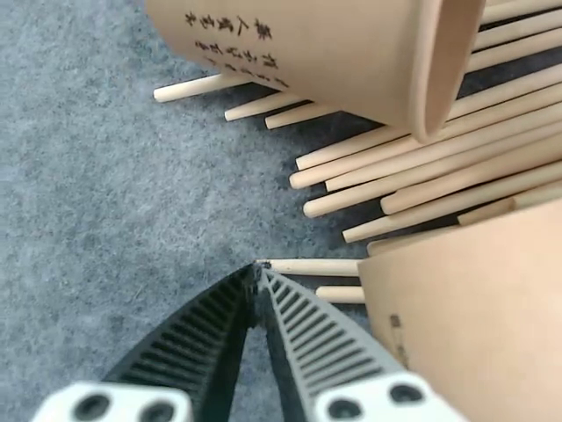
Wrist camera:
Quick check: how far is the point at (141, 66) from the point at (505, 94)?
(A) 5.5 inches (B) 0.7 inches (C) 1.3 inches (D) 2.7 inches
(A)

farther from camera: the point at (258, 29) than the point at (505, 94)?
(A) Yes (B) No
(B)

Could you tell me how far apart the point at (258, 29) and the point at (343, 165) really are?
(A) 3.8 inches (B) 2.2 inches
(B)

